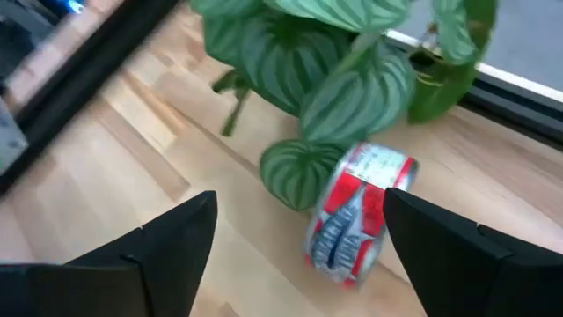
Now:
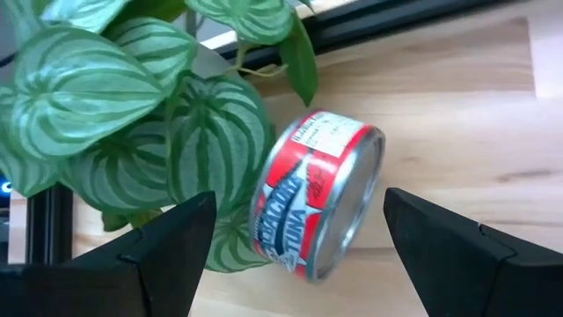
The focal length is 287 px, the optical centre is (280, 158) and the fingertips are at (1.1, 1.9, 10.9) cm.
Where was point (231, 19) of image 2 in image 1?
[441, 21]
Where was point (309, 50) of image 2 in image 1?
[460, 90]
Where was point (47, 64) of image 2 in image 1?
out of view
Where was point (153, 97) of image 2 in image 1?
[359, 23]
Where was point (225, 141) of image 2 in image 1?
[367, 95]
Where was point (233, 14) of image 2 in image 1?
[445, 21]
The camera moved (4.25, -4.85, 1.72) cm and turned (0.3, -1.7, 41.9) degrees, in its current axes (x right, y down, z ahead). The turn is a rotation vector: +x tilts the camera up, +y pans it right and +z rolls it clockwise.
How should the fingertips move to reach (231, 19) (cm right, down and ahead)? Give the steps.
Match in image 1: (441, 21)
Lens distortion: small
Corrected for the turn = (441, 21) rotated by (-0.3, 1.7, -41.9) degrees = (317, -55)
Shift in x = 317 − 231 = 86 px
Pixels from centre = 317 − 280 = 37 px
Depth = (focal length × move right − pixels from centre × move ahead) / shift = (287 × 4.25 − 37 × 1.72) / 86 = (1219.75 − 63.64) / 86 = 1156.11 / 86 = 13.4 cm
Right of the camera = (x − centre x) × depth / focal length = (231 − 280) × 13.4 / 287 = -2.3 cm
Down from the camera = (y − centre y) × depth / focal length = (19 − 158) × 13.4 / 287 = -6.5 cm
Offset = (right, down, depth) − fingertips = (-2.3, -6.5, 13.4) − (1.1, 1.9, 10.9) = (-3.4, -8.4, 2.5) cm
Between the fingers? no
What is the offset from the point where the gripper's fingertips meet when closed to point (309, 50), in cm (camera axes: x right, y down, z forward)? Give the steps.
Match in image 1: (460, 90)
Lens distortion: small
Corrected for the turn = (460, 90) rotated by (-0.3, 1.7, -41.9) degrees = (378, -17)
Shift in x = 378 − 309 = 69 px
Pixels from centre = 378 − 280 = 98 px
Depth = (focal length × move right − pixels from centre × move ahead) / shift = (287 × 4.25 − 98 × 1.72) / 69 = (1219.75 − 168.56) / 69 = 1051.19 / 69 = 15.2 cm
Right of the camera = (x − centre x) × depth / focal length = (309 − 280) × 15.2 / 287 = 1.5 cm
Down from the camera = (y − centre y) × depth / focal length = (50 − 158) × 15.2 / 287 = -5.7 cm
Offset = (right, down, depth) − fingertips = (1.5, -5.7, 15.2) − (1.1, 1.9, 10.9) = (0.4, -7.6, 4.3) cm
Between the fingers? no
